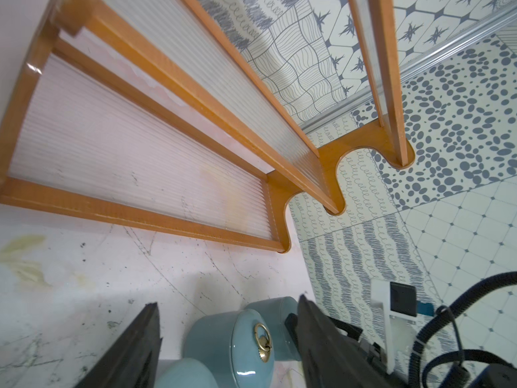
The blue canister seen at (225, 346) is located 0.157 m from the end effector's fingertips.
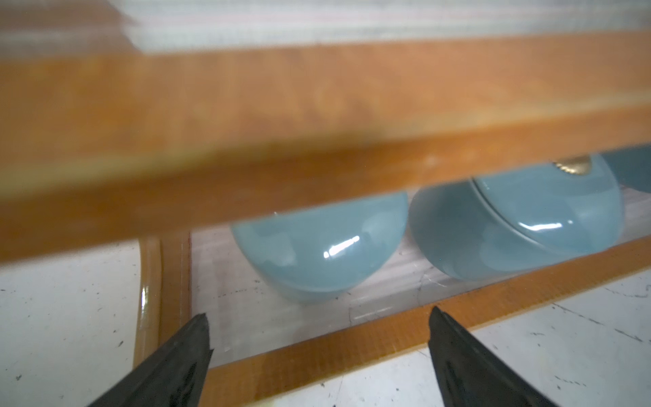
The neighbour canister seen at (510, 229) is located 0.091 m from the end effector's fingertips.
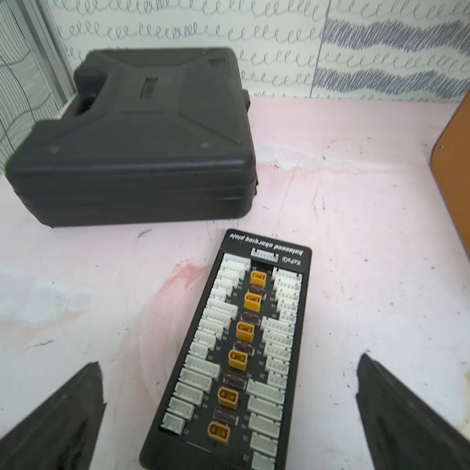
The black board seen at (239, 353) is located 0.055 m from the end effector's fingertips.
